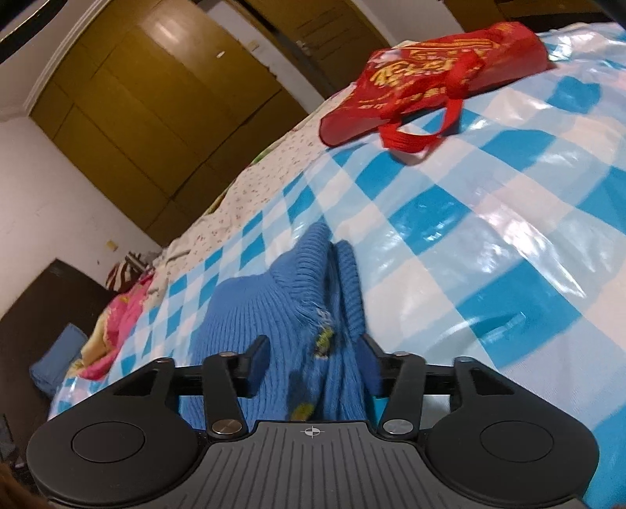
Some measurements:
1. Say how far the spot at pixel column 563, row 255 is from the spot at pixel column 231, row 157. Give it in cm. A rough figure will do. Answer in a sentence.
The straight-line distance between the spot at pixel column 563, row 255 and the spot at pixel column 231, row 157 is 224 cm.
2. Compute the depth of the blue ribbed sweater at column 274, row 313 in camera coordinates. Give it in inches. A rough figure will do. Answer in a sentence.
Looking through the camera, the blue ribbed sweater at column 274, row 313 is about 8 in away.
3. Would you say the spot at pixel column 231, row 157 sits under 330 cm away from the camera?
Yes.
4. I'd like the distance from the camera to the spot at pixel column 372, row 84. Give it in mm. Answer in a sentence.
Seen from the camera, the spot at pixel column 372, row 84 lies at a depth of 481 mm.
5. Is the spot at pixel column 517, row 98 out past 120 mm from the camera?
Yes.
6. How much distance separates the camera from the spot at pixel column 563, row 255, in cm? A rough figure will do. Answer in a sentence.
The spot at pixel column 563, row 255 lies at roughly 12 cm from the camera.
